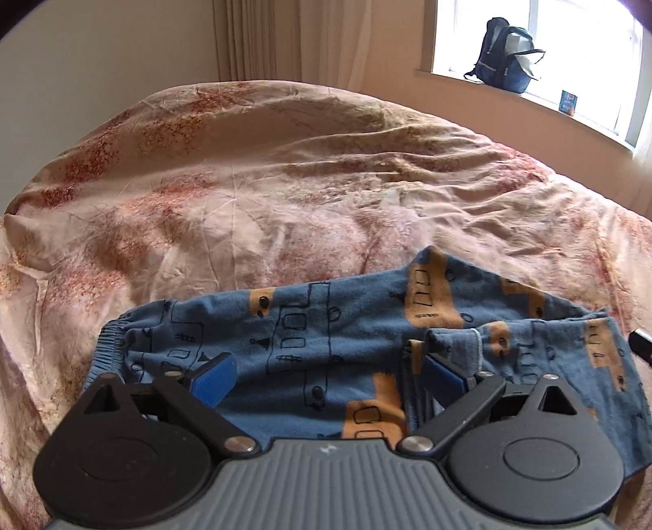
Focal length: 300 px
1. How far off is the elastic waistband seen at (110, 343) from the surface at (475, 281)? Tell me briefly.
Around 27.9 cm, point to point.
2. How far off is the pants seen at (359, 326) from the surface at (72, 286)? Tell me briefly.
Around 28.9 cm, point to point.
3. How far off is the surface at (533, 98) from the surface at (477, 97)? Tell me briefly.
Around 33.7 cm, point to point.
